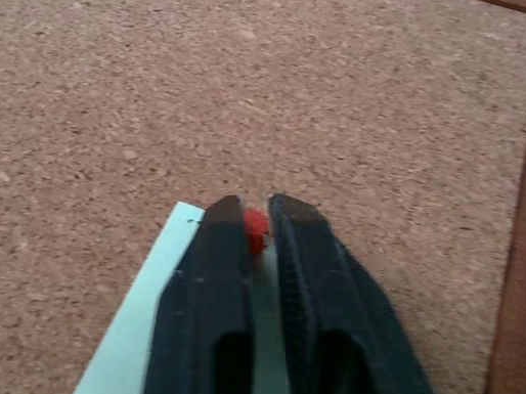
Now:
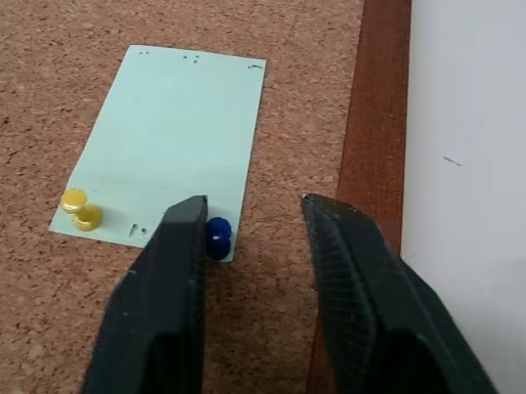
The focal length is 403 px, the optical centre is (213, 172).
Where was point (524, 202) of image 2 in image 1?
out of view
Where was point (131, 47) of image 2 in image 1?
[178, 206]
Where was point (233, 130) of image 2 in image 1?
out of view
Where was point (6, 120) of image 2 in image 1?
out of view
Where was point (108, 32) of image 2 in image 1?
[154, 171]
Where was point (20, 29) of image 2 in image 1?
[46, 142]
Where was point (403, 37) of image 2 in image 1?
out of view
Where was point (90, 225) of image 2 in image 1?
out of view
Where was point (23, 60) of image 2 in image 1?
[36, 197]
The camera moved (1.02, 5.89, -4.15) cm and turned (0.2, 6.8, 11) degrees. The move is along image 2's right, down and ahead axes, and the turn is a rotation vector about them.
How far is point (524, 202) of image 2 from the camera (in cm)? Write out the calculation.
Match in image 1: out of view, so can't triangulate
Depth by eye ≈ 12.2 cm
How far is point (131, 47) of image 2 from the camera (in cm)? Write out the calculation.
Match in image 1: (178, 206)
Lens distortion: small
Corrected for the turn = (178, 206) rotated by (-0.2, -6.8, -11) degrees = (137, 219)
Disparity in y = 219 - 47 = 172 px
Pixels from centre = 219 - 172 = 47 px
Depth = (focal length × move down - pixels from centre × move ahead) / disparity = (403 × 5.89 - 47 × (-4.15)) / 172 = (2373.67 - (-195.05)) / 172 = 2568.72 / 172 = 14.9 cm
